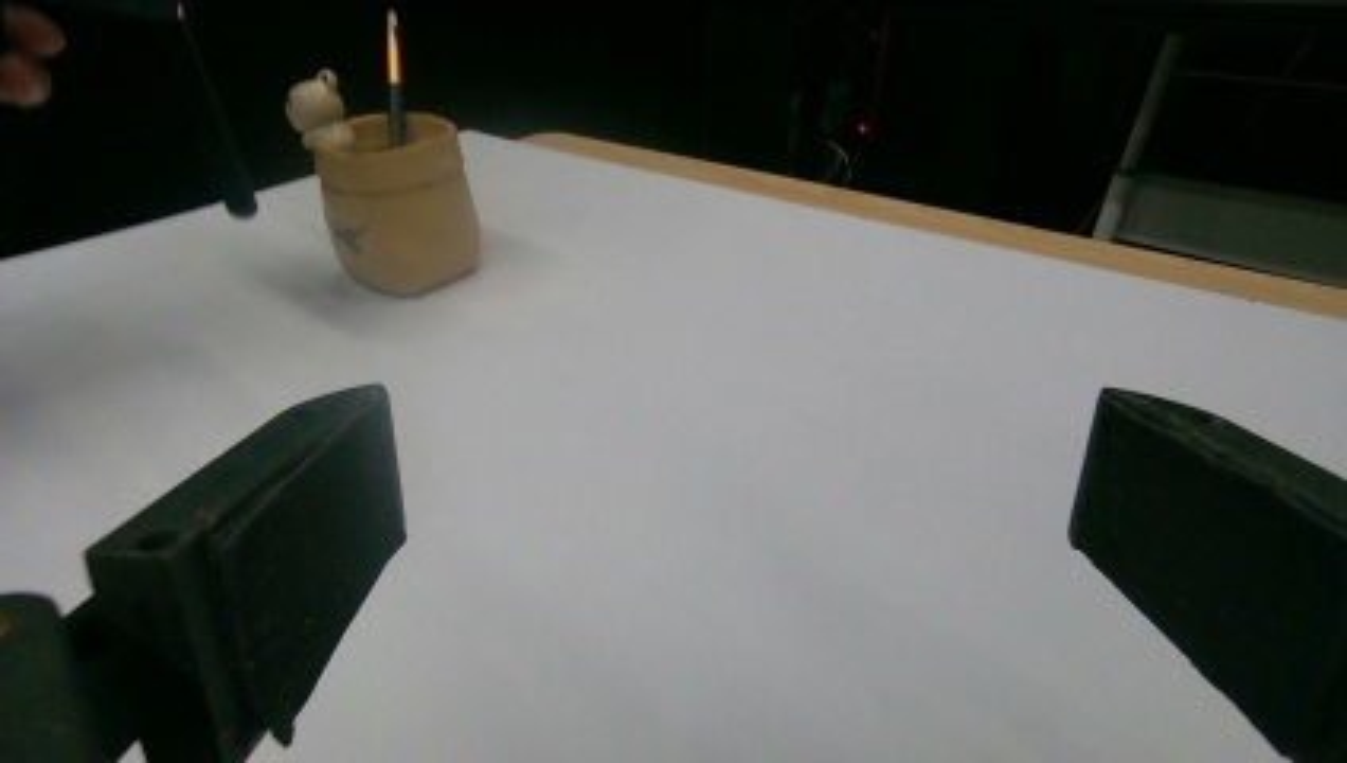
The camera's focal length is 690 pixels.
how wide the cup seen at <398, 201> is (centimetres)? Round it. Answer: 7 cm
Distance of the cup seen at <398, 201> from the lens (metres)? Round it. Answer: 0.34 m
